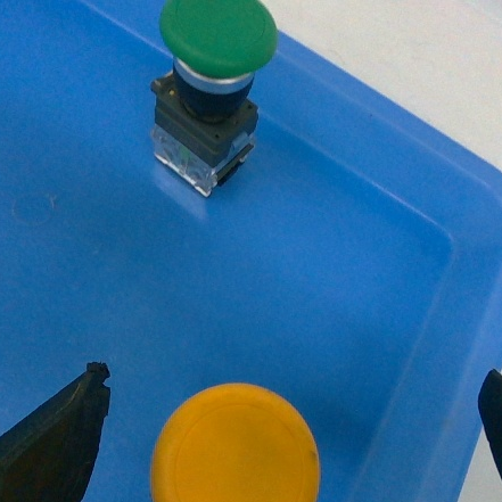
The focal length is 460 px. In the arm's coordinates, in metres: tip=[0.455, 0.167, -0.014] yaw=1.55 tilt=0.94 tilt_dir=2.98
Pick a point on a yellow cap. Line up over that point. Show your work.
Yellow cap: pixel (236, 462)
Where the gripper would land: (286, 393)
Offset right in the image ≈ -0.011 m
Offset up in the image ≈ -0.015 m
Image right, in the arm's axes = (cos(yaw), sin(yaw)) = (cos(1.55), sin(1.55)) = (0.021, 1.000)
Image up, in the arm's axes = (-sin(yaw), cos(yaw)) = (-1.000, 0.021)
Move = offset right × image right + offset up × image up = -0.011 × (0.021, 1.000) + (-0.015) × (-1.000, 0.021) = (0.015, -0.011) m
Goal = tip + move = (0.455, 0.167) + (0.015, -0.011) = (0.470, 0.156) m
Distance to move = √(0.015² + (-0.011)²) = 0.019 m
Lined up already (within 0.02 m)? 0.019 < 0.02, so yes
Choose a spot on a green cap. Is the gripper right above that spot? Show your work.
Green cap: pixel (219, 30)
Where the gripper would land: (286, 393)
Offset right in the image ≈ -0.021 m
Offset up in the image ≈ 0.111 m
Image right, in the arm's axes = (cos(yaw), sin(yaw)) = (cos(1.55), sin(1.55)) = (0.021, 1.000)
Image up, in the arm's axes = (-sin(yaw), cos(yaw)) = (-1.000, 0.021)
Move = offset right × image right + offset up × image up = -0.021 × (0.021, 1.000) + 0.111 × (-1.000, 0.021) = (-0.111, -0.019) m
Goal = tip + move = (0.455, 0.167) + (-0.111, -0.019) = (0.344, 0.148) m
Distance to move = √((-0.111)² + (-0.019)²) = 0.113 m
Lined up (within 0.02 m)? 0.113 ≥ 0.02, so no
